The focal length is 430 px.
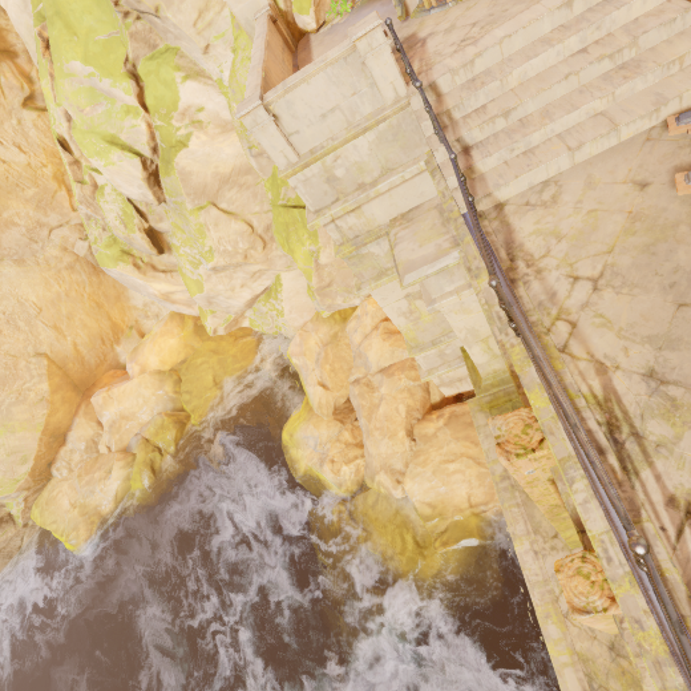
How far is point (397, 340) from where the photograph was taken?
1393 cm

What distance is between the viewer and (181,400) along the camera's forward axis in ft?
65.5

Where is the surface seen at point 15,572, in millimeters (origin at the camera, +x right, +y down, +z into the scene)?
(-15854, 10861, 22279)

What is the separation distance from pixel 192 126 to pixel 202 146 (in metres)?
0.60

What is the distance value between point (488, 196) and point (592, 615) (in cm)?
479

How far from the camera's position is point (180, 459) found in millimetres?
19207

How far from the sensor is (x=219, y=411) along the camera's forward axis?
19367 mm

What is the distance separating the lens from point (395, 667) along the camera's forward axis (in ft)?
36.8

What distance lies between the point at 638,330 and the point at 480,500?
8.63m

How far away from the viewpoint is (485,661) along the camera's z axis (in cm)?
1057

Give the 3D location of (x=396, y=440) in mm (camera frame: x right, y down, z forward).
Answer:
(1527, 2734, 12472)

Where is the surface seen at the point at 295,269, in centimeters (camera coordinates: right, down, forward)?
(-186, -296, 1628)

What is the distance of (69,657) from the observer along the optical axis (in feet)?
58.0

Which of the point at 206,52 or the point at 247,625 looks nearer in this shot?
the point at 206,52

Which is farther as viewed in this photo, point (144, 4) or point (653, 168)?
point (144, 4)

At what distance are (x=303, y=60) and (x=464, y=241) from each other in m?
7.55

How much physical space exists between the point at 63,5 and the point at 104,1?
1.22 metres

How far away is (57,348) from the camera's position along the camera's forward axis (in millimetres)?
19043

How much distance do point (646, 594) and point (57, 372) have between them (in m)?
21.8

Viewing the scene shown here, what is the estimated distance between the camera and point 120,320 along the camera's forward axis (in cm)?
2090

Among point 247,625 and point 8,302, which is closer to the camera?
point 247,625

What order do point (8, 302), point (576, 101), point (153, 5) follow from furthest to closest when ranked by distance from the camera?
point (8, 302), point (153, 5), point (576, 101)

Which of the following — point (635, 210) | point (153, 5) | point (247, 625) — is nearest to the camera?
point (635, 210)
